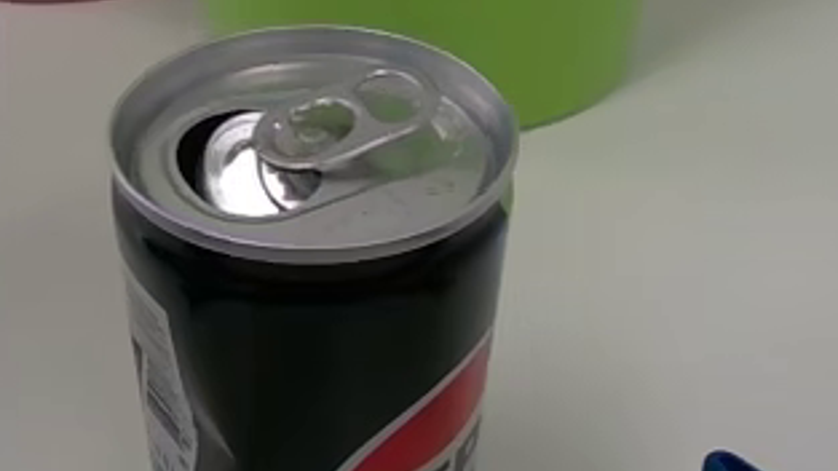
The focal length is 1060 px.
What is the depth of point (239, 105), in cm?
14.3
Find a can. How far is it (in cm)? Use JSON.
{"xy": [314, 276], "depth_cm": 11.7}
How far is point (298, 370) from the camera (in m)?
0.124
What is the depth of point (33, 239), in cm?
28.3
